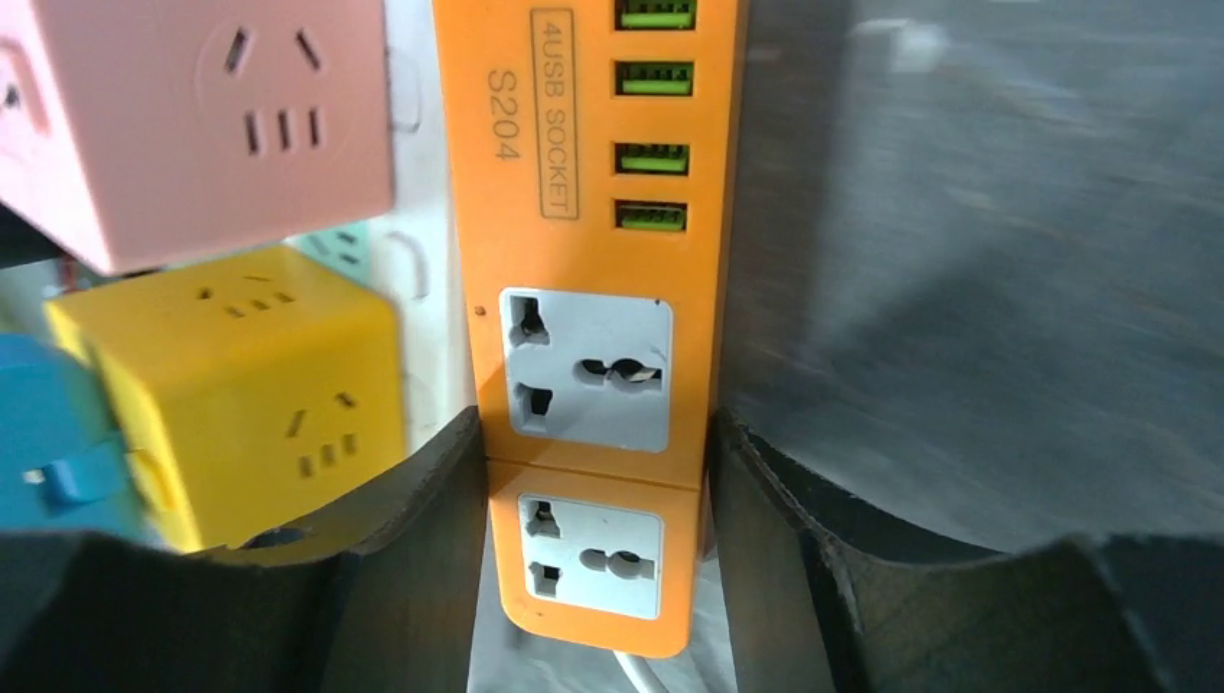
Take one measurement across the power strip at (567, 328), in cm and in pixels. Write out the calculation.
Physical size ≈ 4.9 cm
Edge pixels: (469, 328), (718, 328)
Size in the image = 718 - 469 = 249 px
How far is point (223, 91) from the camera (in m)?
0.142
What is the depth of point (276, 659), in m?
0.053
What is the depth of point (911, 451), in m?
0.130
